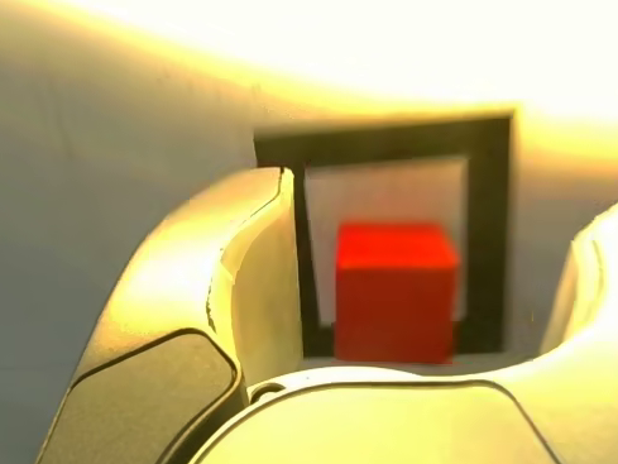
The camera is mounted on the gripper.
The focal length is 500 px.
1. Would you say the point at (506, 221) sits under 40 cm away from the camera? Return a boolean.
True
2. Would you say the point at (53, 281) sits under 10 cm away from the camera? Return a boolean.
False
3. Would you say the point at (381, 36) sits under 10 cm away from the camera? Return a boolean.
False
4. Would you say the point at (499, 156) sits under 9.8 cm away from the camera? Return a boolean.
False
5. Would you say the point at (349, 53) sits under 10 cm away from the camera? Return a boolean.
False
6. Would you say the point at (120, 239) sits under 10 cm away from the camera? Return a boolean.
False
